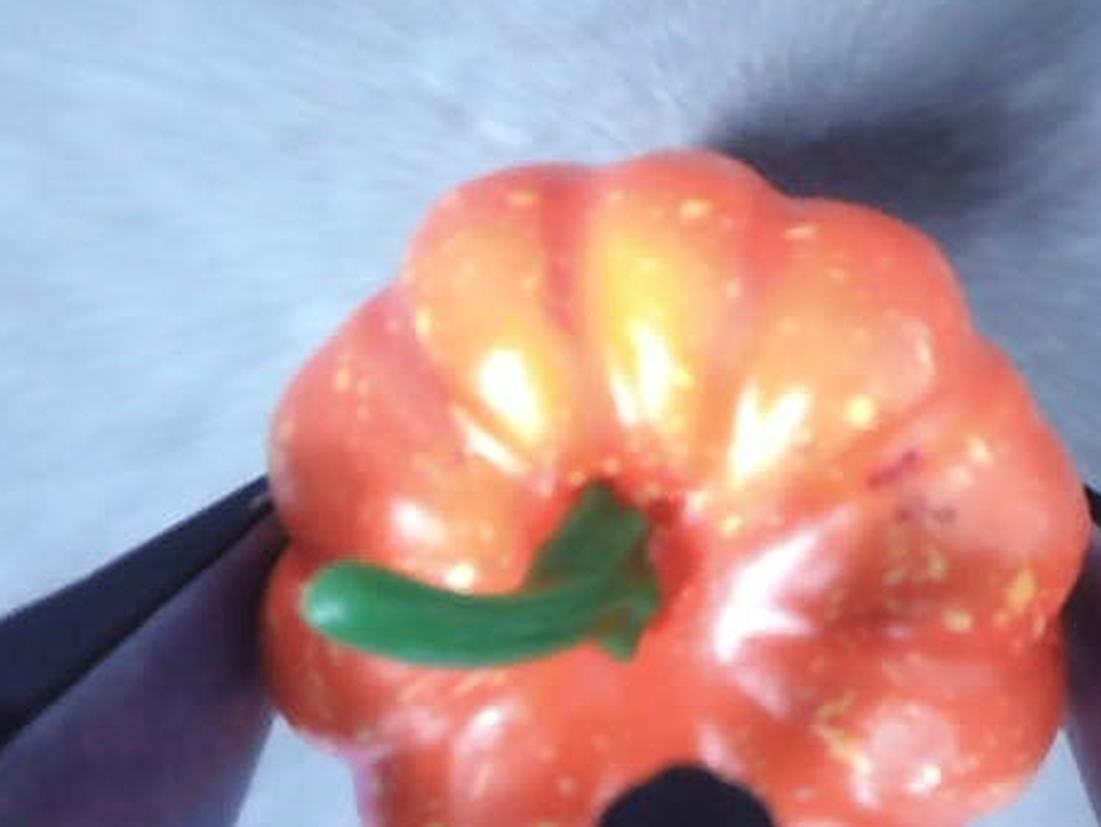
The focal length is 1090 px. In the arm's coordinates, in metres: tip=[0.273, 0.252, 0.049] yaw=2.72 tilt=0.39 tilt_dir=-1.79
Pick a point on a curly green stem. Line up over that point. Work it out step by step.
Curly green stem: pixel (492, 602)
Where the gripper would land: (667, 485)
Offset right in the image ≈ -0.008 m
Offset up in the image ≈ 0.002 m
Image right, in the arm's axes = (cos(yaw), sin(yaw)) = (cos(2.72), sin(2.72)) = (-0.912, 0.409)
Image up, in the arm's axes = (-sin(yaw), cos(yaw)) = (-0.409, -0.912)
Move = offset right * image right + offset up * image up = -0.008 * (-0.912, 0.409) + 0.002 * (-0.409, -0.912) = (0.006, -0.005) m
Target = tip + move = (0.273, 0.252) + (0.006, -0.005) = (0.279, 0.247) m
Distance to move = sqrt(0.006^2 + (-0.005)^2) = 0.008 m
Lined up to begin with (within 0.02 m)? 0.008 < 0.02, so yes
